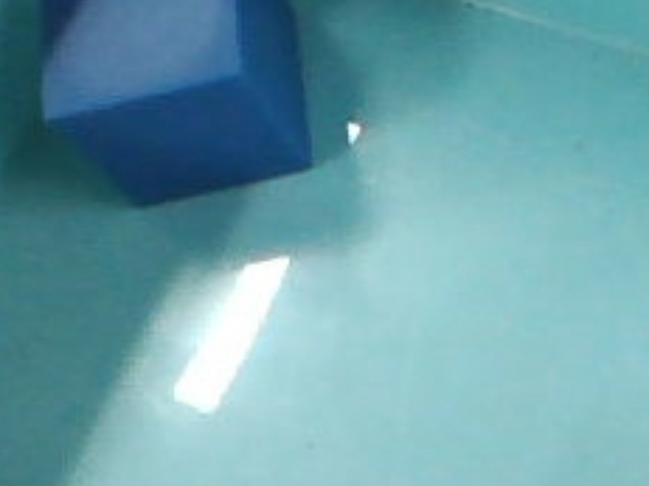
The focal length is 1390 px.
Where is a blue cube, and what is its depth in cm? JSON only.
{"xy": [169, 26], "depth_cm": 23.4}
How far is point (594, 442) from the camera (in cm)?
23.8
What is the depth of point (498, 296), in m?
0.250
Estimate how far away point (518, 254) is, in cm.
25.2
